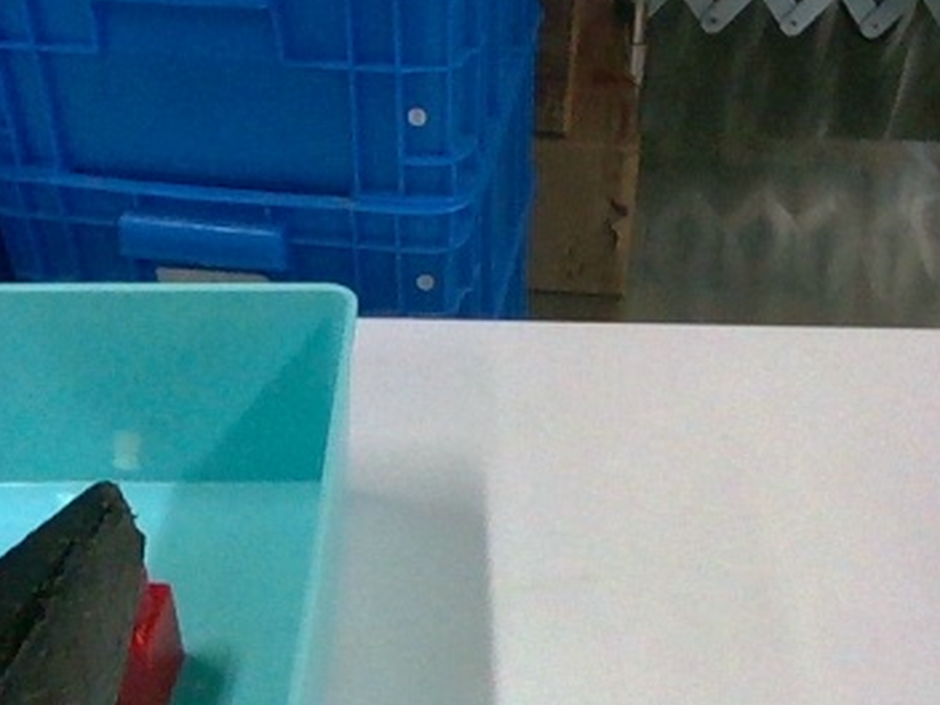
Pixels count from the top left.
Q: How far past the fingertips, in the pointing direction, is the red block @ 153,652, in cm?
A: 17.9 cm.
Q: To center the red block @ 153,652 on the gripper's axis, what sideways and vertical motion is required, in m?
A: Left 0.117 m; down 0.205 m.
